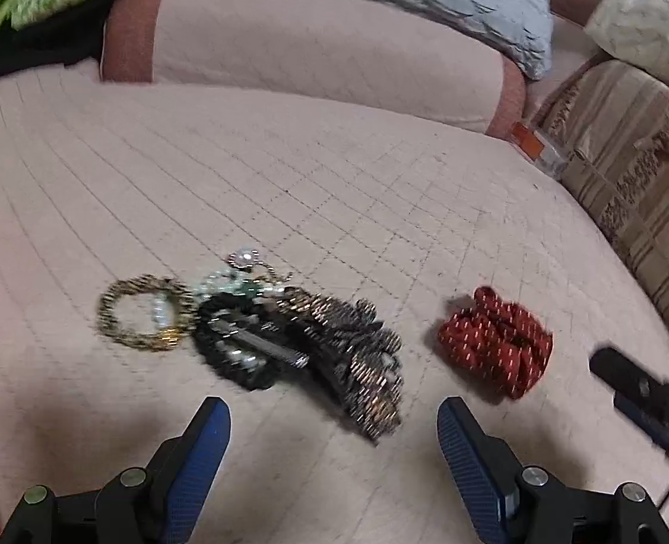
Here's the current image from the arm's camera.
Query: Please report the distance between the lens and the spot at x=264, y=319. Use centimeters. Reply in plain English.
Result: From the lens, the spot at x=264, y=319 is about 20 centimeters away.
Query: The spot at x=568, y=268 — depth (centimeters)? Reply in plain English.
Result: The camera is separated from the spot at x=568, y=268 by 39 centimeters.
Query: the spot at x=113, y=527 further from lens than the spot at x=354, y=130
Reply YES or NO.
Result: NO
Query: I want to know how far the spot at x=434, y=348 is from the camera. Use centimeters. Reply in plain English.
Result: The estimated depth of the spot at x=434, y=348 from the camera is 25 centimeters.
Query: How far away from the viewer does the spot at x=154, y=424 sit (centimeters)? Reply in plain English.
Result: The distance from the camera to the spot at x=154, y=424 is 16 centimeters.
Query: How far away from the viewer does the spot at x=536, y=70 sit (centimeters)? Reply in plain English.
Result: The camera is separated from the spot at x=536, y=70 by 61 centimeters.
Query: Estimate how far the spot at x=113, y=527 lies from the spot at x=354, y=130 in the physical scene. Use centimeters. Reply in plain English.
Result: The Euclidean distance from the spot at x=354, y=130 to the spot at x=113, y=527 measures 48 centimeters.
